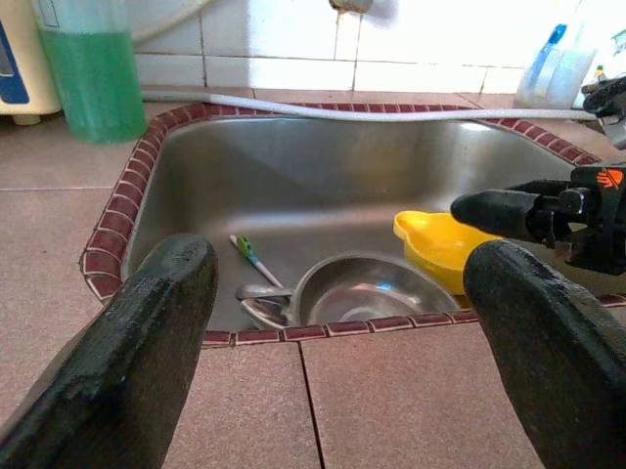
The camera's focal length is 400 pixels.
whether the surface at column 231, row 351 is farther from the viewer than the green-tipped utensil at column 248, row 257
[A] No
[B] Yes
A
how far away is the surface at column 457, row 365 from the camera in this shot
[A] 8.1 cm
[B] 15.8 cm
B
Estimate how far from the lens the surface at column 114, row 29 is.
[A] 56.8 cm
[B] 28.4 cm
B
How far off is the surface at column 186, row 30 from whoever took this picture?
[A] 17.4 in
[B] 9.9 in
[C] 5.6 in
A
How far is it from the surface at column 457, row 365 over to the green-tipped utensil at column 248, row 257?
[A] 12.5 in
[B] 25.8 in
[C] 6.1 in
A
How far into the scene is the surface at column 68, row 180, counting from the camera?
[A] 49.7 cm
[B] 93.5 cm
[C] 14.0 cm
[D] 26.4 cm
D
